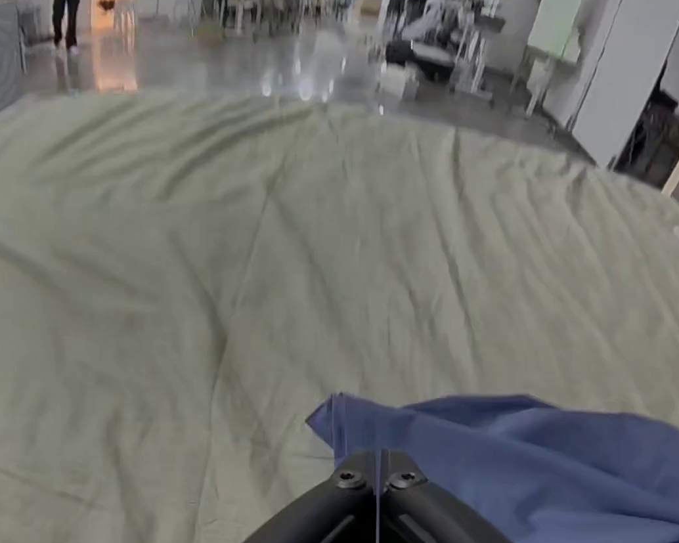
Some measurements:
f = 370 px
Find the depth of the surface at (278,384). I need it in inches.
approximately 10.5 inches
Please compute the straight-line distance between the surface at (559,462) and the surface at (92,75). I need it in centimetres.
approximately 423.8 centimetres
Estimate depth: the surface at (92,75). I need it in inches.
approximately 112.3 inches
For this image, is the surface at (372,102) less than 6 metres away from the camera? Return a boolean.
true
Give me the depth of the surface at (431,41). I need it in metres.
approximately 3.365 metres
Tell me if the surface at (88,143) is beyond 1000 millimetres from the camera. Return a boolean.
false
